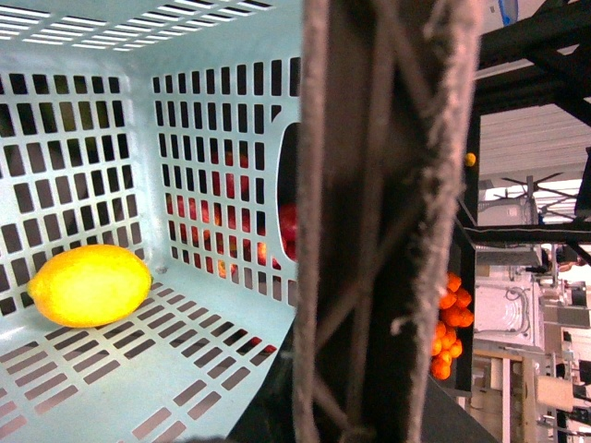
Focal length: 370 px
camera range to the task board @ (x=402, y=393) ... task board not found
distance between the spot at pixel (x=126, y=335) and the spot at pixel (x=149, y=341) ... 2.1 centimetres
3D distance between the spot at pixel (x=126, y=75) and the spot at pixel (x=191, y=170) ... 9.0 centimetres
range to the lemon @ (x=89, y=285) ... 26.3 centimetres
